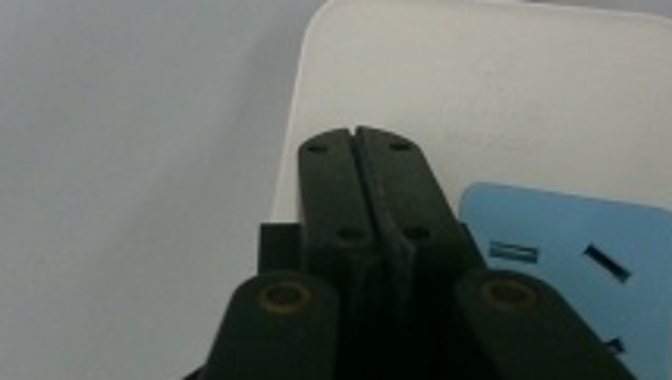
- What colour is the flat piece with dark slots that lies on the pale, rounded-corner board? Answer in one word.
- Blue
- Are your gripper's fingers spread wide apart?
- No, they're nearly closed.
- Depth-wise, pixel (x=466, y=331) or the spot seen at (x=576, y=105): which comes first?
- pixel (x=466, y=331)
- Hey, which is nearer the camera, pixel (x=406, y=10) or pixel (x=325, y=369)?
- pixel (x=325, y=369)
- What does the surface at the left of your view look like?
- A plain grey surface
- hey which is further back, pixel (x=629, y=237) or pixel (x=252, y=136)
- pixel (x=252, y=136)
